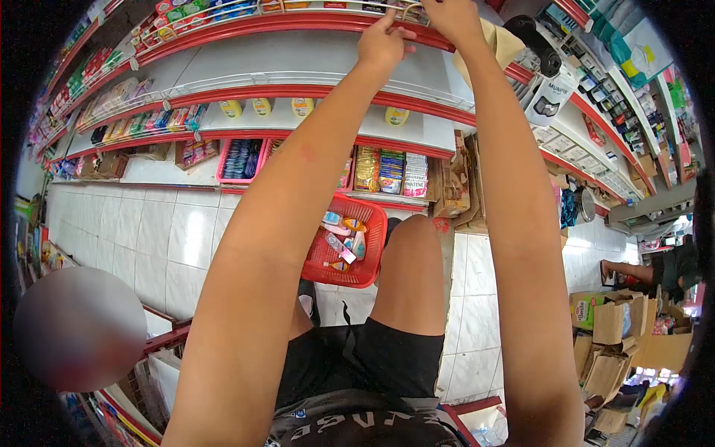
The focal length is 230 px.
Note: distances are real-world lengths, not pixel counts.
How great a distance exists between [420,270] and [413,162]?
620 millimetres

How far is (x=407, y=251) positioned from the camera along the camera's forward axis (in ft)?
1.337

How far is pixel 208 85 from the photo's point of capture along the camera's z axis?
1.252 feet

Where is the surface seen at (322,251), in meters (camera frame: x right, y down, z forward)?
(-0.167, 0.110, 0.938)

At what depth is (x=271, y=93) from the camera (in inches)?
17.42

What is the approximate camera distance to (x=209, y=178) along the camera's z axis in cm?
81.2

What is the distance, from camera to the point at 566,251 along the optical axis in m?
1.171

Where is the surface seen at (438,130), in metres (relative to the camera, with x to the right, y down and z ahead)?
(0.257, -0.318, 0.694)

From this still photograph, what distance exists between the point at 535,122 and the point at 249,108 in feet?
2.933

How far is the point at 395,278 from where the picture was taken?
0.407 meters

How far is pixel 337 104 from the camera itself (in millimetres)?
205

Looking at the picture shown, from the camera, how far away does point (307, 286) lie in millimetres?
873

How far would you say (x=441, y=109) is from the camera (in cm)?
47.1

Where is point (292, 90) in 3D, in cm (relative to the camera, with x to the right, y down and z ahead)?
(-16.0, -31.0, 44.1)
